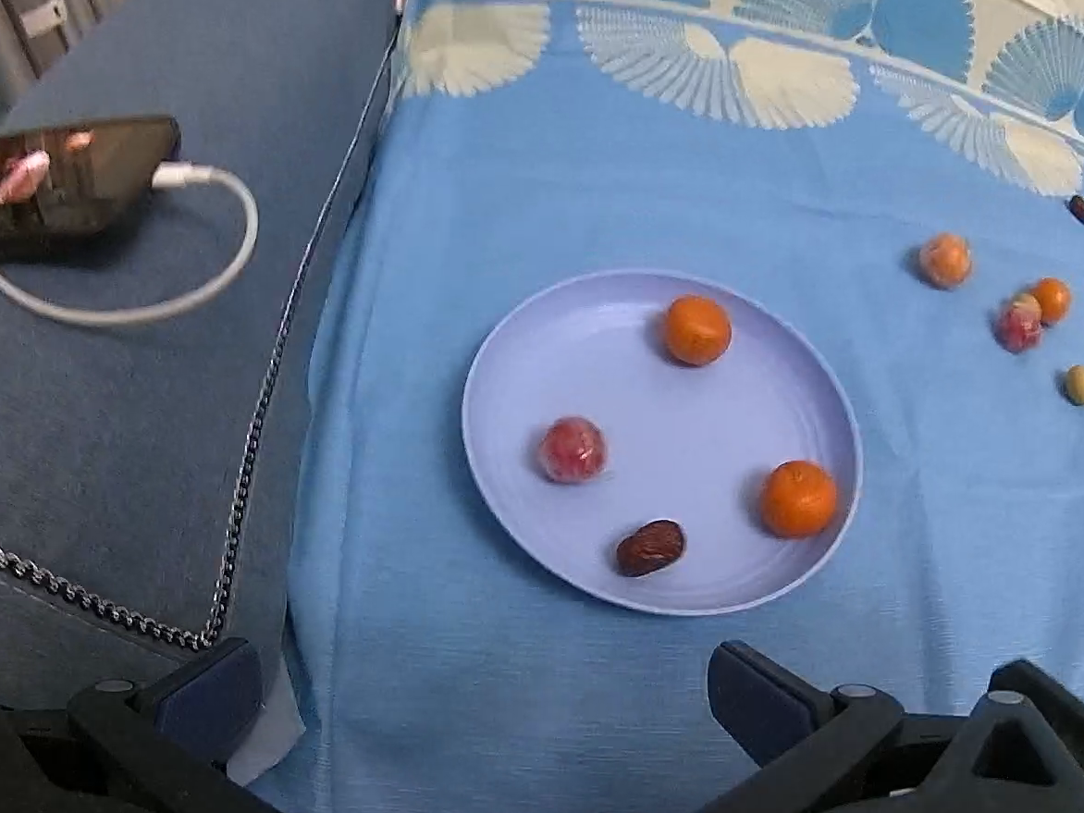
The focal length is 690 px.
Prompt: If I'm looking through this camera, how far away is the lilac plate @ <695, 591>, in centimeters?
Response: 29.8

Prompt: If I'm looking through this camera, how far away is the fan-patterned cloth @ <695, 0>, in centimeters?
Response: 51.4

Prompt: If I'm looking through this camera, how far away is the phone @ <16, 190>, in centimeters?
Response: 20.6

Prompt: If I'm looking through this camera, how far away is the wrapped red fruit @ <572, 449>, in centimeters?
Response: 31.2

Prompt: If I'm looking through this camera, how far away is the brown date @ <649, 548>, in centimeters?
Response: 29.1

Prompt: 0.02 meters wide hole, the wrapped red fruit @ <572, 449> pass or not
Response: no

